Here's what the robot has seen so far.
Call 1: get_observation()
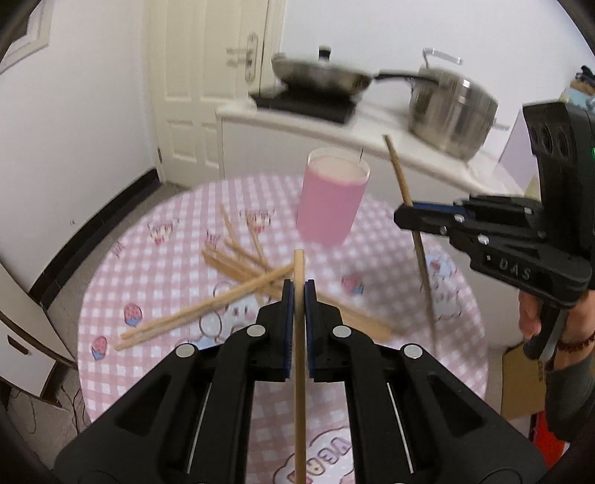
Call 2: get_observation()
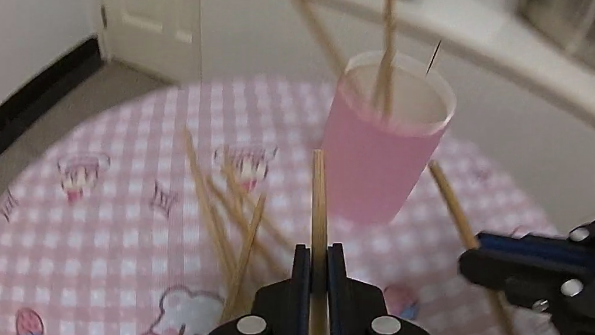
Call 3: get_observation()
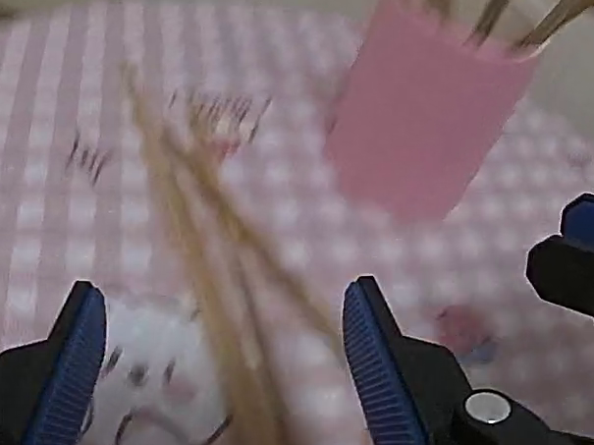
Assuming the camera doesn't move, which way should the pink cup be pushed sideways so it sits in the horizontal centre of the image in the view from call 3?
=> left
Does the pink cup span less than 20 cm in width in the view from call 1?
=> yes
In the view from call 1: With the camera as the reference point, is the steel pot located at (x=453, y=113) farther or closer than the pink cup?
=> farther
